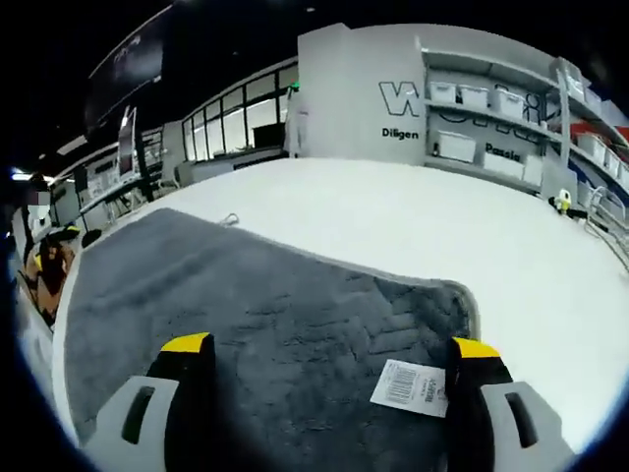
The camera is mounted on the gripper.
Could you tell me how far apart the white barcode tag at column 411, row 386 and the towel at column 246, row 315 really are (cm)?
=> 12.5 centimeters.
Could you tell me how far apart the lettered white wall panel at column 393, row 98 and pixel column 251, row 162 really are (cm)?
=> 192.0 centimeters.
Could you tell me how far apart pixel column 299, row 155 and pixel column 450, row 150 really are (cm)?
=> 189.3 centimeters.
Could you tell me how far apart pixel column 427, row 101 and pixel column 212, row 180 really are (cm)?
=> 187.1 centimeters.
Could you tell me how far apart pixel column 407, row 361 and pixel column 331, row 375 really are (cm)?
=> 4.6 centimeters.
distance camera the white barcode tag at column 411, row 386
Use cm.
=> 8.9 centimeters.
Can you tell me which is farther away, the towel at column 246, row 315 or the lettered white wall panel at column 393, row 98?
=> The lettered white wall panel.
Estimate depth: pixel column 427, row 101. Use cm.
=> 141.6 centimeters.
